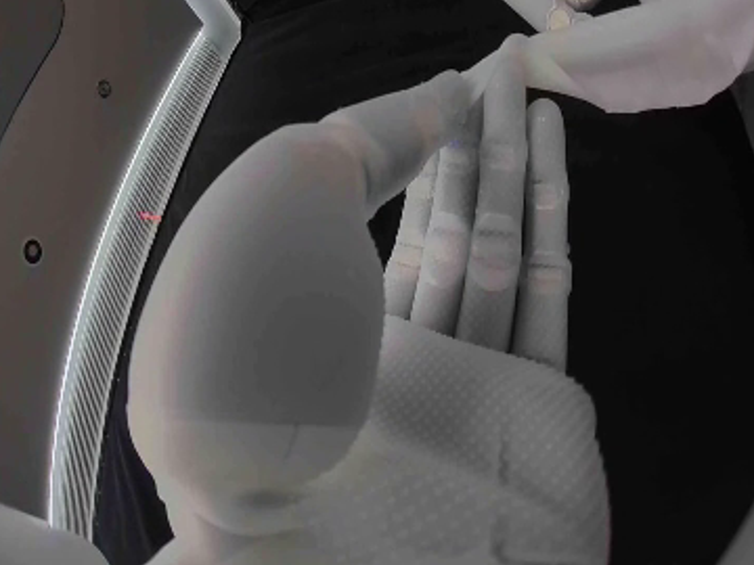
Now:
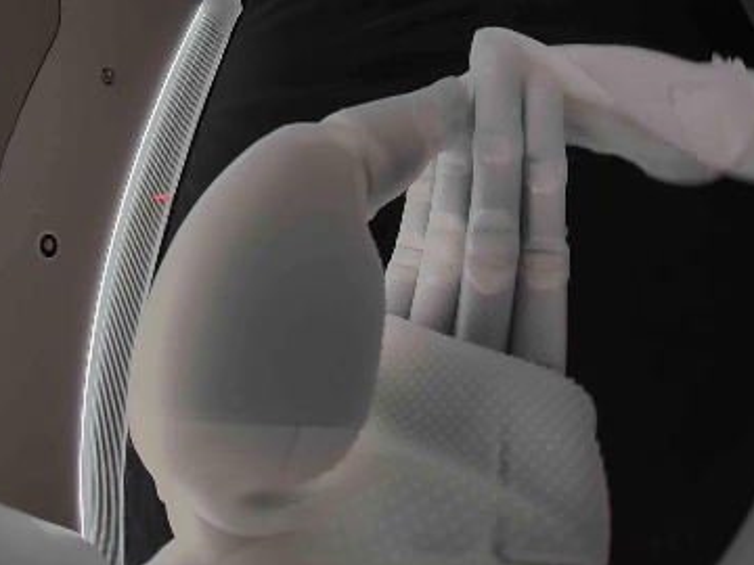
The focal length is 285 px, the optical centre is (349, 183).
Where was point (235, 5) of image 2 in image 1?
[235, 33]
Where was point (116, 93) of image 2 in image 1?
[111, 106]
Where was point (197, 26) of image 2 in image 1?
[196, 49]
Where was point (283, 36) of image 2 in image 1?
[280, 71]
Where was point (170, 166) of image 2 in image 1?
[160, 186]
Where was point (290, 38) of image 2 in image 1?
[287, 74]
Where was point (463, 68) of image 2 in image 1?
hidden
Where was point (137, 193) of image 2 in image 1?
[125, 209]
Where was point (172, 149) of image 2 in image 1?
[163, 170]
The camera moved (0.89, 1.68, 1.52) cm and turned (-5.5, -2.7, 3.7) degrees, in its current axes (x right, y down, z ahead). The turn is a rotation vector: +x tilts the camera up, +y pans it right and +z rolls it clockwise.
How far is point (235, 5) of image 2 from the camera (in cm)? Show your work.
Match in image 1: (235, 33)
Lens distortion: too large to triangulate
Depth ≈ 141.5 cm
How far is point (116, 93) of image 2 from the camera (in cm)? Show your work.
Match in image 1: (111, 106)
Lens distortion: too large to triangulate
Depth ≈ 90.6 cm
